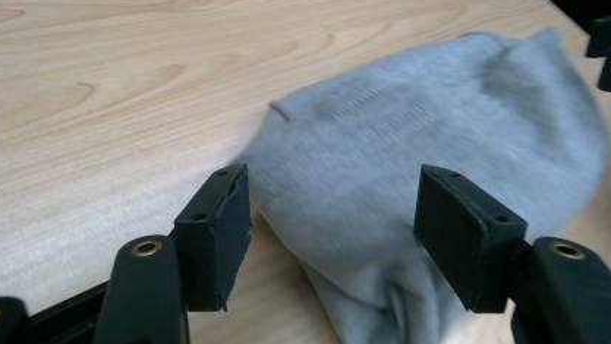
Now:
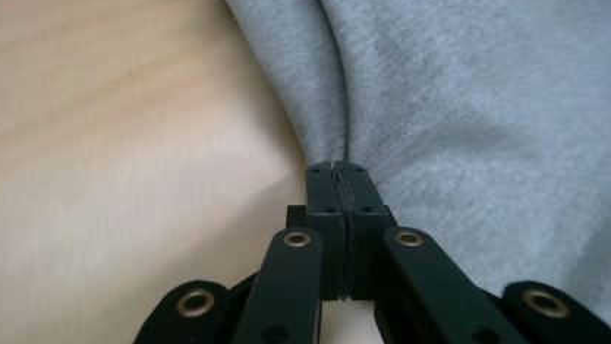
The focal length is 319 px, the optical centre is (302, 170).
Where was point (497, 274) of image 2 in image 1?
out of view
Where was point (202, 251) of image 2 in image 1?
out of view
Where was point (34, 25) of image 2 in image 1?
[104, 178]
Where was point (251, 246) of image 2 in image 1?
out of view
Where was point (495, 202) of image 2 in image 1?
out of view
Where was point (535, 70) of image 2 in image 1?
hidden
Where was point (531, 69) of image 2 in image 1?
hidden
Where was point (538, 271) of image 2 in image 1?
out of view
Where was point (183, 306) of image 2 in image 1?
on the gripper
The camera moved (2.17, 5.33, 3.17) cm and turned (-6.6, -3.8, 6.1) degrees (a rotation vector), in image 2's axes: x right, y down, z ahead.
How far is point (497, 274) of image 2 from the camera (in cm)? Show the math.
Same point in image 1: out of view, so can't triangulate
Depth by eye ≈ 9.7 cm
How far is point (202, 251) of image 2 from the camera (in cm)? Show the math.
Same point in image 1: out of view, so can't triangulate
Depth by eye ≈ 10.3 cm
